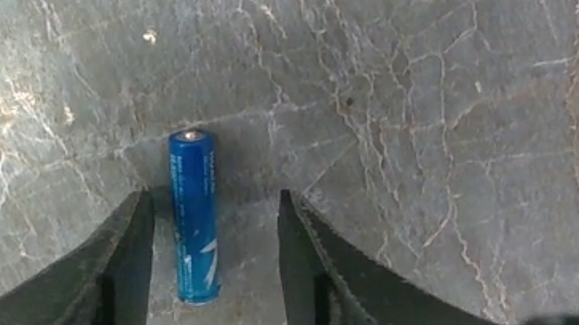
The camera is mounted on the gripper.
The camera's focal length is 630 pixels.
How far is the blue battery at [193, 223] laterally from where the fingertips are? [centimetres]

0.4 to the left

